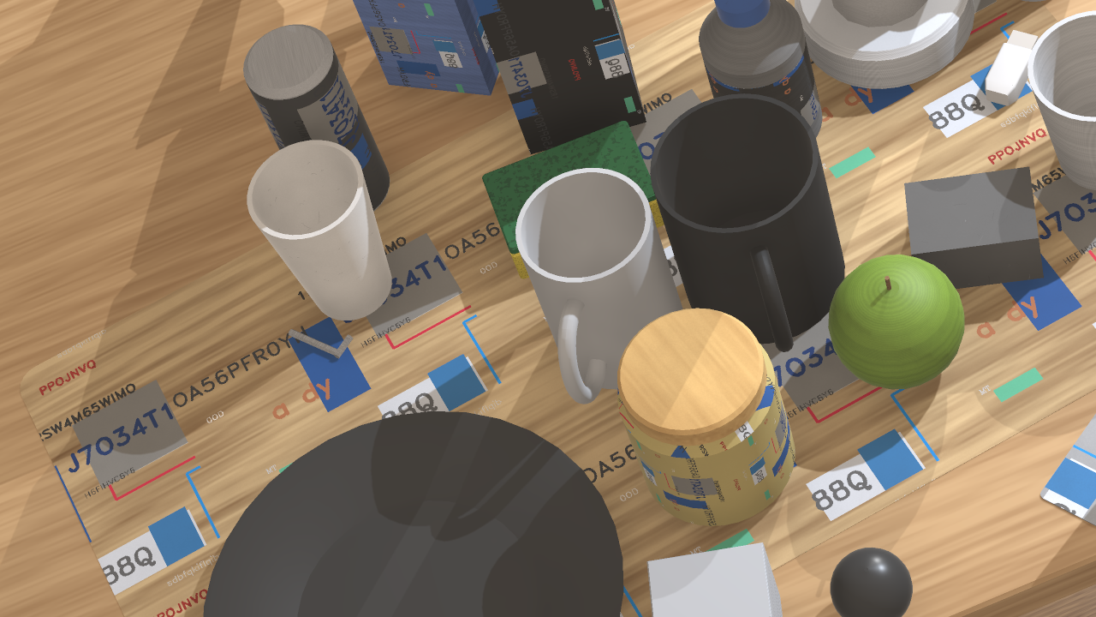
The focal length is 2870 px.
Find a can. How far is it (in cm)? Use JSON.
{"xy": [312, 98], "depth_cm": 162.3}
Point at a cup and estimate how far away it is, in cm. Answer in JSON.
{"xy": [311, 204], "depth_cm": 166.9}
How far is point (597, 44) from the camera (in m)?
1.650
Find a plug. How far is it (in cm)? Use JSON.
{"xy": [1009, 68], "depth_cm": 166.3}
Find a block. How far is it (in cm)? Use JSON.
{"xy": [976, 227], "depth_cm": 157.9}
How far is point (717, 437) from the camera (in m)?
1.484
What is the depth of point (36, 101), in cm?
183.1
